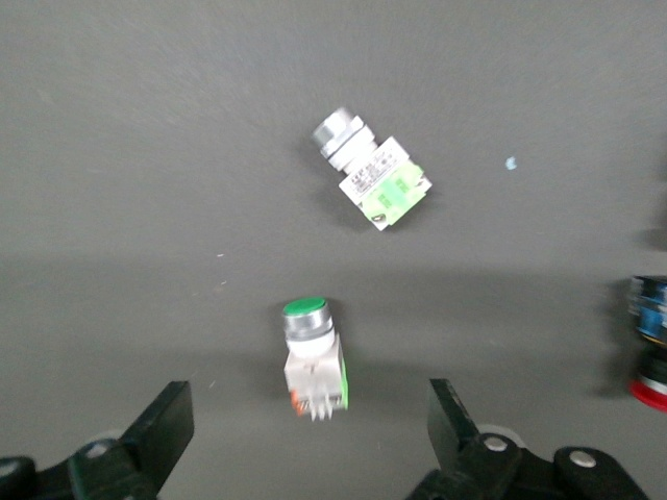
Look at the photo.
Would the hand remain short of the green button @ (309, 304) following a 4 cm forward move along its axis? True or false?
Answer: true
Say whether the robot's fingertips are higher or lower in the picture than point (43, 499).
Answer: higher
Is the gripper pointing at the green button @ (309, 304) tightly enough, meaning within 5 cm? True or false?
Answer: true
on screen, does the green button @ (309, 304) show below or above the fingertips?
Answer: above
